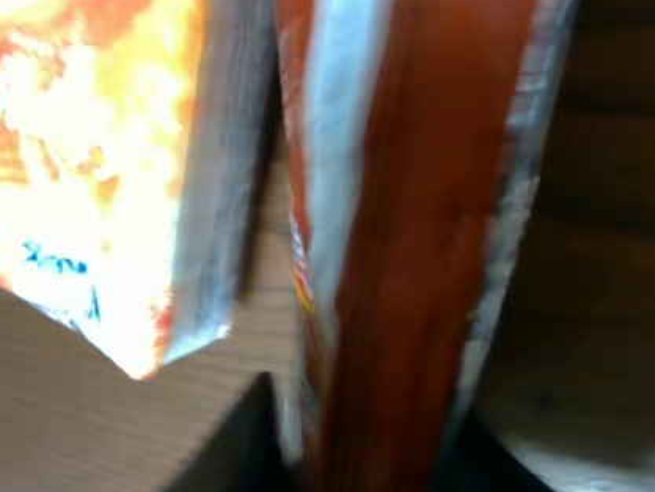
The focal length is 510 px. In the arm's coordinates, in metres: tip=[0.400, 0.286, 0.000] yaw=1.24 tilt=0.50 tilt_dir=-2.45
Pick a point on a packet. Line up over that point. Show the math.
Packet: pixel (121, 30)
Where the gripper would land: (351, 393)
Error right in the picture ≈ -0.020 m
Error up in the picture ≈ 0.065 m
Picture right, in the arm's axes = (cos(yaw), sin(yaw)) = (cos(1.24), sin(1.24)) = (0.325, 0.946)
Picture up, in the arm's axes = (-sin(yaw), cos(yaw)) = (-0.946, 0.325)
Move = error right × picture right + error up × picture up = -0.020 × (0.325, 0.946) + 0.065 × (-0.946, 0.325) = (-0.068, 0.002) m
New position = tip + move = (0.400, 0.286) + (-0.068, 0.002) = (0.332, 0.288) m
Length of the move = √((-0.068)² + 0.002²) = 0.068 m
Lined up to begin with (within 0.02 m)? 0.068 ≥ 0.02, so no
